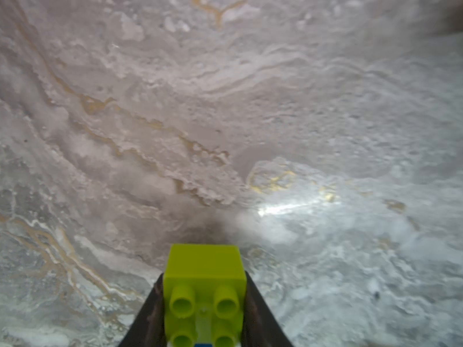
horizontal and vertical TCP correction for the stepped lime green lego block @ x=205, y=280 (cm; use signs: + is left and down) = (0.0, -1.9)
